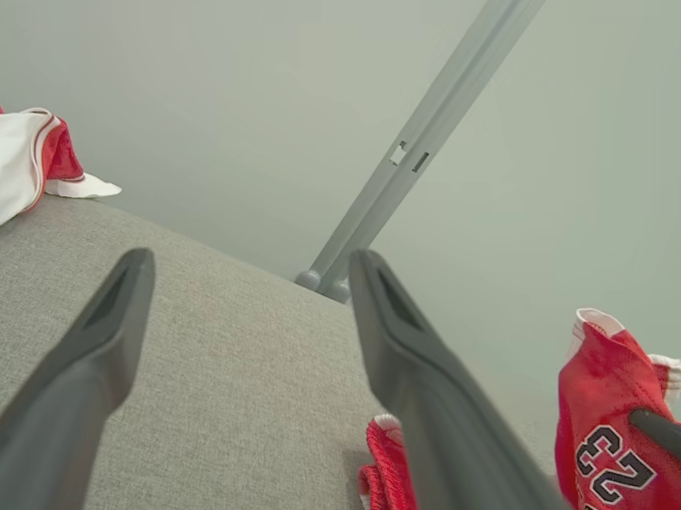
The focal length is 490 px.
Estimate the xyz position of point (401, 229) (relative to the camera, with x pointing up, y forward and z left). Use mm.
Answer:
(44, 855, -99)

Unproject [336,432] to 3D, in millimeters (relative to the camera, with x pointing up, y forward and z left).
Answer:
(-119, 337, 3)

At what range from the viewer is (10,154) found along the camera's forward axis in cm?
28.7

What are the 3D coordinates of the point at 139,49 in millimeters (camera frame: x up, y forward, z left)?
(284, 620, 271)

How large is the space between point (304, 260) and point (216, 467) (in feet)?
1.948

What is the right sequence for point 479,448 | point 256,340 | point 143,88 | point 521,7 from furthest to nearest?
point 521,7 → point 143,88 → point 256,340 → point 479,448

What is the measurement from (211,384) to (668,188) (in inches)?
34.47

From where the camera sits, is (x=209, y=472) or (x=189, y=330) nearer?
(x=209, y=472)

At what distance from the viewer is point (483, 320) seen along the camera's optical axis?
3.235ft

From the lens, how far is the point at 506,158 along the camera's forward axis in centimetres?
82.2

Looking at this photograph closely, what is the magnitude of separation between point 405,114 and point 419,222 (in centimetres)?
19.2

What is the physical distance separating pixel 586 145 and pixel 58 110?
2.633 ft

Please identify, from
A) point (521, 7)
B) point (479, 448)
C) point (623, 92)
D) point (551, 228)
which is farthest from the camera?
point (551, 228)

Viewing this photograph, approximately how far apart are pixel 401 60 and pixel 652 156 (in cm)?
44.8

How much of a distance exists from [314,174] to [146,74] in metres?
0.292

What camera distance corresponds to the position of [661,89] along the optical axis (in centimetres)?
80.8

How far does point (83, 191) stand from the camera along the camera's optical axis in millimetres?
417

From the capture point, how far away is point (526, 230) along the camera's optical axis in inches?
35.39

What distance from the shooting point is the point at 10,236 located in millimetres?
303

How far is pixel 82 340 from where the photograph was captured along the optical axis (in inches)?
2.88

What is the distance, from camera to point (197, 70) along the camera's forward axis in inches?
25.60

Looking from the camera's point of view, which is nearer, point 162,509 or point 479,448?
point 479,448

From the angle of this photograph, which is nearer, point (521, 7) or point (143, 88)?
point (143, 88)
